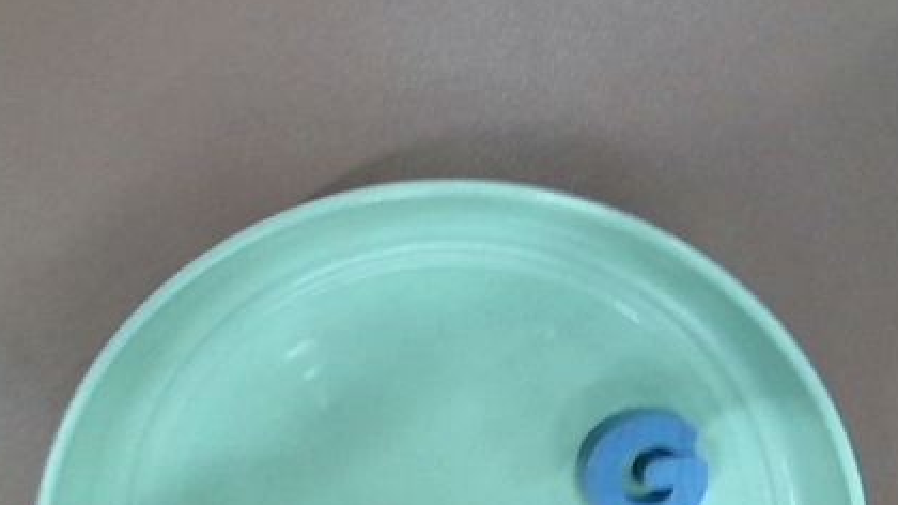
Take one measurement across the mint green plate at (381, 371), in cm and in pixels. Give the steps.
Real span: about 18.1 cm
Edges: (60, 427), (855, 469)
Span in the image = sqrt((855 - 60)^2 + (469 - 427)^2) = 796 px
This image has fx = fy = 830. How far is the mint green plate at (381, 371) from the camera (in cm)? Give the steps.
Depth = focal length * real span / span in the image = 830 * 18.1 / 796 = 18.9 cm
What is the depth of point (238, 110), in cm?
19.9
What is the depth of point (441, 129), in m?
0.20
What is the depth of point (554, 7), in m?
0.19
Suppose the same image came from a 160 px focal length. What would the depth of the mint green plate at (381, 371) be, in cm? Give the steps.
Depth = focal length * real span / span in the image = 160 * 18.1 / 796 = 3.6 cm
